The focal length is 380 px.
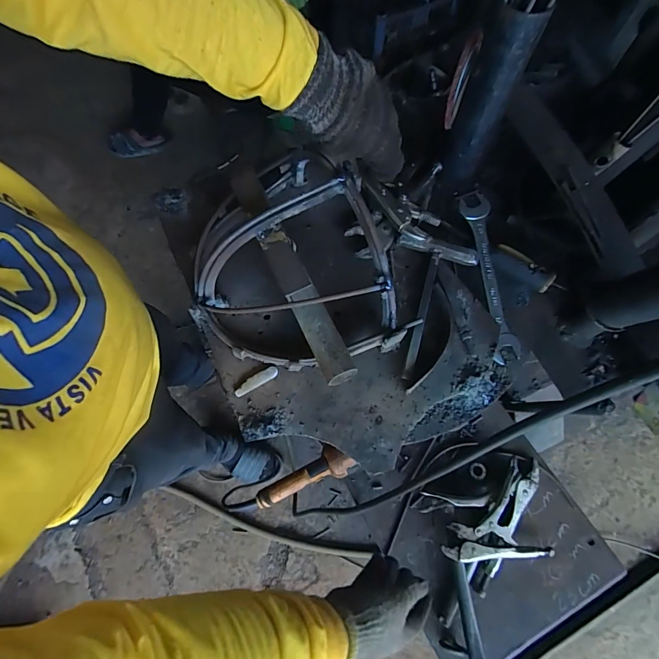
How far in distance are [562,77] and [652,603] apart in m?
1.888

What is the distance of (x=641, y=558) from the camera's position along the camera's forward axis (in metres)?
1.063

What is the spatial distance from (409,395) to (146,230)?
1358 mm

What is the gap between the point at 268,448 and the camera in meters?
1.162

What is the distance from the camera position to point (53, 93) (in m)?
1.432

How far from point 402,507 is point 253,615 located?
1.183 ft

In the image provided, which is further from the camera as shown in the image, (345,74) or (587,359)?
(587,359)

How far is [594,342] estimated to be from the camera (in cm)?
46.5

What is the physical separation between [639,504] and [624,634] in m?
0.341

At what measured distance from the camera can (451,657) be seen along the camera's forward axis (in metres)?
0.562

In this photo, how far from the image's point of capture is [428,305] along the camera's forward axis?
43.4 centimetres

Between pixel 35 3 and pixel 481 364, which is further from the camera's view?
pixel 481 364

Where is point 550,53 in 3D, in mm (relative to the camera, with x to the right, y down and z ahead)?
(893, -1114, 1537)

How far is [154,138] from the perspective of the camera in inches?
58.83

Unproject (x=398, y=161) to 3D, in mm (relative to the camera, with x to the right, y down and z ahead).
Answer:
(79, -194, 440)

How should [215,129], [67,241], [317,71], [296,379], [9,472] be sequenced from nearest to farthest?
[9,472]
[67,241]
[317,71]
[296,379]
[215,129]

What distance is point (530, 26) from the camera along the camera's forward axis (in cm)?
34.2

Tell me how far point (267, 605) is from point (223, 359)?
24.0cm

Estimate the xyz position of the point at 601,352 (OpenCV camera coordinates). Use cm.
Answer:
(32.8, 2.7, 45.8)

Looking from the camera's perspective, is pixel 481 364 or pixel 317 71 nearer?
pixel 317 71

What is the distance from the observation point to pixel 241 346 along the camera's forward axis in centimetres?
39.6

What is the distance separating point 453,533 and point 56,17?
2.377ft

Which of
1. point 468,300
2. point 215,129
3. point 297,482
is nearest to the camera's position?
point 468,300
